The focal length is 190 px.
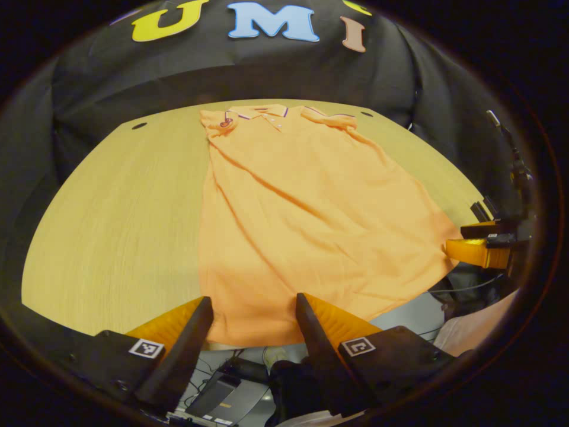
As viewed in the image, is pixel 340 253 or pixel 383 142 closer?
pixel 340 253

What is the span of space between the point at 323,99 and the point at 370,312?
0.907 metres

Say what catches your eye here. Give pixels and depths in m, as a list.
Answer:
- shirt (301, 207): 0.232 m
- table (122, 219): 0.185 m

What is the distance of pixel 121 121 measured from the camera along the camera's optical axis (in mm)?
501

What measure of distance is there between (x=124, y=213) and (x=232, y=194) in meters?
0.159

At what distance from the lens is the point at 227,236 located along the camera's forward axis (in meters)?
0.192

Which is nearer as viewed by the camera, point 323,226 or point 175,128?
point 323,226

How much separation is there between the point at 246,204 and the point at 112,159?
14.65 inches

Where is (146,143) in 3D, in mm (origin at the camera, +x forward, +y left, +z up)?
(336, 320, 197)

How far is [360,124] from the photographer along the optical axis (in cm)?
50.6

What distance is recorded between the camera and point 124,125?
469 millimetres

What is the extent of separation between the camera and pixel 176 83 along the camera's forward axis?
483mm

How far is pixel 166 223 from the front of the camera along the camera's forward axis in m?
0.193

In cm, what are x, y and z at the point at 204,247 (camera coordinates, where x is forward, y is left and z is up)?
(17.9, 8.1, -4.0)

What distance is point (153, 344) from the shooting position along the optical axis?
0.051 metres

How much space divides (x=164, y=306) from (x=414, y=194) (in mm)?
394

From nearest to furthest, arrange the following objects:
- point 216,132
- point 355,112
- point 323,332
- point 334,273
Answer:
1. point 323,332
2. point 334,273
3. point 216,132
4. point 355,112

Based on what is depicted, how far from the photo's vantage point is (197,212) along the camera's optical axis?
0.691ft
